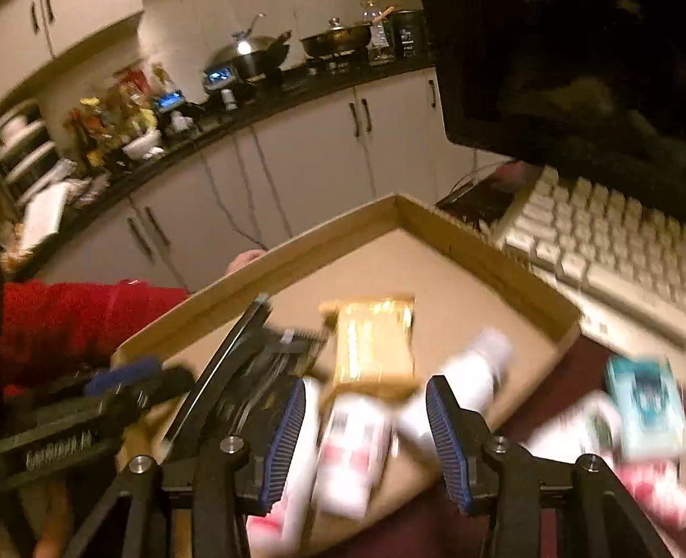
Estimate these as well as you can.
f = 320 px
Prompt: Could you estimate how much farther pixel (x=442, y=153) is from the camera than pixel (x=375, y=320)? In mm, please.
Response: 1184 mm

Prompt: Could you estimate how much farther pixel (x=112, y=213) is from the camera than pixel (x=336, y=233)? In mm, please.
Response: 375 mm

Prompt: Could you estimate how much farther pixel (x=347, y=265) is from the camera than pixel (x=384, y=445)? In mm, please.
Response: 146 mm

